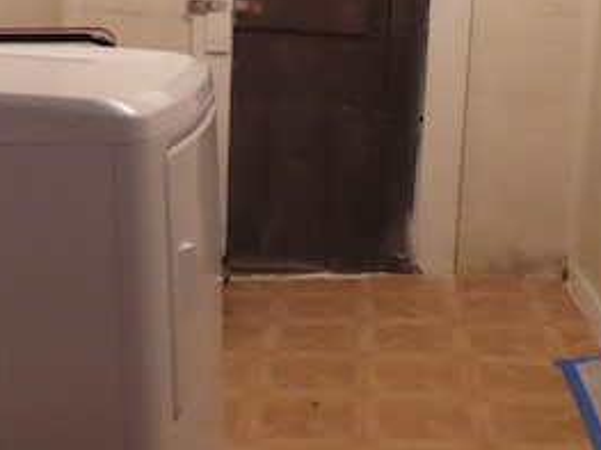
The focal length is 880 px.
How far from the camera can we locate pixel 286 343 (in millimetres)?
2691

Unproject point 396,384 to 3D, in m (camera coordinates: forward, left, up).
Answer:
(2.44, -0.27, -0.43)

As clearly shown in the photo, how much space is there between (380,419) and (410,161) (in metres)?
1.16

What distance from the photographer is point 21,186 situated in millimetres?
1302

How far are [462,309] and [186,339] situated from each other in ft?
5.49

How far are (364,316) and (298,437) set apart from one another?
79cm

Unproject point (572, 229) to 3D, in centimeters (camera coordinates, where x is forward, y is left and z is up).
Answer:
(319, -101, -2)

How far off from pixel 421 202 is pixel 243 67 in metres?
0.80

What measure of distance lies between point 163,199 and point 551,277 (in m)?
2.24

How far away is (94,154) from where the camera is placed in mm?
1273

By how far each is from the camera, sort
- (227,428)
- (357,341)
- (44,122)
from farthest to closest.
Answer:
(357,341), (227,428), (44,122)

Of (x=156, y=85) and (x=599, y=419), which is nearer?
(x=156, y=85)

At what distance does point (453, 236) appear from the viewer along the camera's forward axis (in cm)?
322

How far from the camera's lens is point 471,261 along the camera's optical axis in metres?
3.25

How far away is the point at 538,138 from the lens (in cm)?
313

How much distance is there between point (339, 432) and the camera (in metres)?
2.19

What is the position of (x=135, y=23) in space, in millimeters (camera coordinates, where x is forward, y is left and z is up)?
(3079, 572, 709)

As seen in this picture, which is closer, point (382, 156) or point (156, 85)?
point (156, 85)

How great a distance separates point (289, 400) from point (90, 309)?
109cm

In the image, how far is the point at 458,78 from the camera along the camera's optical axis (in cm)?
306

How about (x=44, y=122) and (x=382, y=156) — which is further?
(x=382, y=156)

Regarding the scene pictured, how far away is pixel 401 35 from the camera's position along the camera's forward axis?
3.03 m

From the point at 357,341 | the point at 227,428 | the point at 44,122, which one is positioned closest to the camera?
the point at 44,122
